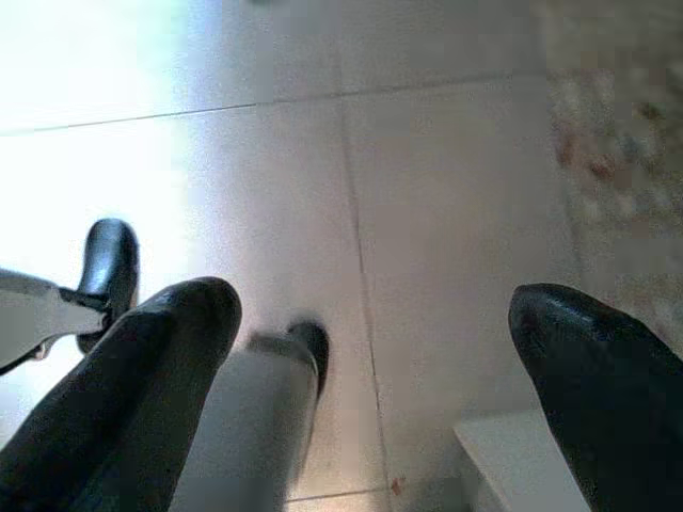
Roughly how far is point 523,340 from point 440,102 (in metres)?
0.599

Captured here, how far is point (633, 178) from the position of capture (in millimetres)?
649

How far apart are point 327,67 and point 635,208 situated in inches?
20.11

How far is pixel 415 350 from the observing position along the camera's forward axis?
2.123ft

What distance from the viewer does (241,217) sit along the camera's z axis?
2.078ft

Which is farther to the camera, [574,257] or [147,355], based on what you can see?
[574,257]

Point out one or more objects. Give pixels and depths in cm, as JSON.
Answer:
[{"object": "patterned rug", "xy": [608, 139], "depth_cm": 64.6}]

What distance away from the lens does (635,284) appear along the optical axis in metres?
0.655

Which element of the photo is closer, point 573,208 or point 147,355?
point 147,355

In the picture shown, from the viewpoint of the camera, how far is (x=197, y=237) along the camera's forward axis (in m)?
0.633

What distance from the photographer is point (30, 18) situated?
61.9 centimetres

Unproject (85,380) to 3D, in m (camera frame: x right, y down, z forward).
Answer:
(-0.037, 0.019, 0.062)

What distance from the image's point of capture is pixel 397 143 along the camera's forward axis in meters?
0.635

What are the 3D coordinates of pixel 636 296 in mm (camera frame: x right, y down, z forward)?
(449, 67, 655)

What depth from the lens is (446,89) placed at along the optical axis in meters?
0.634

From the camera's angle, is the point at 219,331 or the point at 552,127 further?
the point at 552,127

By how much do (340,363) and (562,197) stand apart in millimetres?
417

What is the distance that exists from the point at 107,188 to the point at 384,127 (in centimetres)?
41.9
